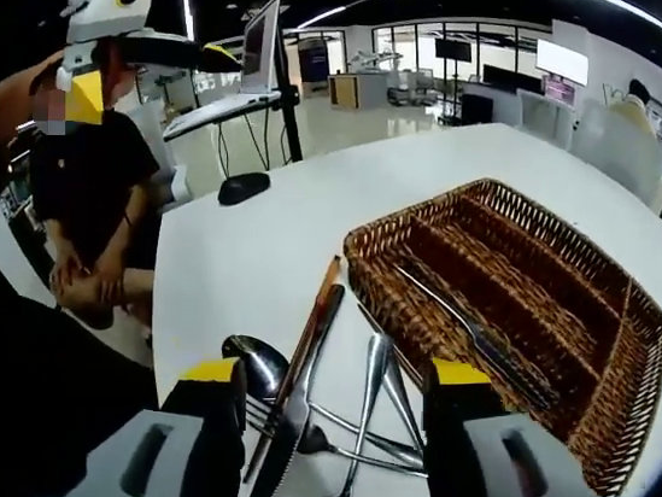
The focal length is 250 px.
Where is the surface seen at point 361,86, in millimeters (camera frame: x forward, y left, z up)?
(4184, -579, 3127)

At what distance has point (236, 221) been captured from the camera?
0.370m

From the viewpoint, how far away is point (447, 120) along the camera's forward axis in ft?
12.249

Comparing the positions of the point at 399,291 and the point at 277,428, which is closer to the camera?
the point at 277,428

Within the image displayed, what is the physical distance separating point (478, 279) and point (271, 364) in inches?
7.31

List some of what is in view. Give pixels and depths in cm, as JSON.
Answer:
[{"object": "cutlery", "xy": [376, 364], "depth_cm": 18.5}]

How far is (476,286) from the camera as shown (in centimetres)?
19.9

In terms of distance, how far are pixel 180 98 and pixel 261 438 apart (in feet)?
23.449

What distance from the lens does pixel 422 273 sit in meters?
0.247

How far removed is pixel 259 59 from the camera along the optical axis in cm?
47.2

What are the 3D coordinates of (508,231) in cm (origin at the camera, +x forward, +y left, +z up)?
(23.1, -19.4, 1.9)

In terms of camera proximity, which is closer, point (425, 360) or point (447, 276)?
point (425, 360)

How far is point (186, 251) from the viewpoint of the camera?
327 mm

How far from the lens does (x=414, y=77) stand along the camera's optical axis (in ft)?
14.396

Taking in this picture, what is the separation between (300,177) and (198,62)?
1.015ft

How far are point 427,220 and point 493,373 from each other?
18.3cm

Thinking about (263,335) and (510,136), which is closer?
(263,335)

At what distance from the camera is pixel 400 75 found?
4.407 meters
